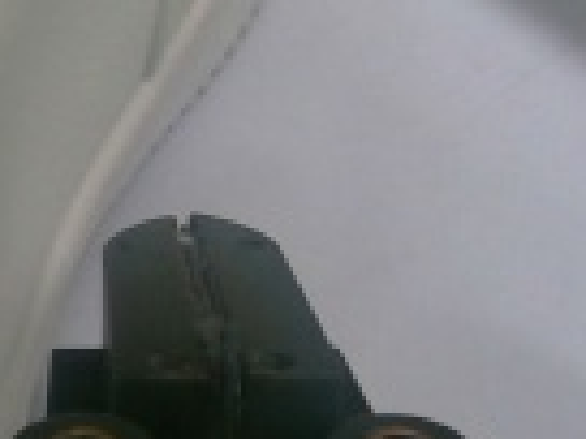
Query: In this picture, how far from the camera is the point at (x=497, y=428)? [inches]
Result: around 6.5in
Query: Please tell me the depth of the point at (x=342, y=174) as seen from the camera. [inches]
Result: around 7.2in
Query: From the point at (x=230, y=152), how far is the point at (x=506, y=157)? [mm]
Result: around 51mm
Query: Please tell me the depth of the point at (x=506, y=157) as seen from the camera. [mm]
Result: around 186mm
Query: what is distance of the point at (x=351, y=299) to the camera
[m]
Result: around 0.173m
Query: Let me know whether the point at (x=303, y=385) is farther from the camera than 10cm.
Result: no
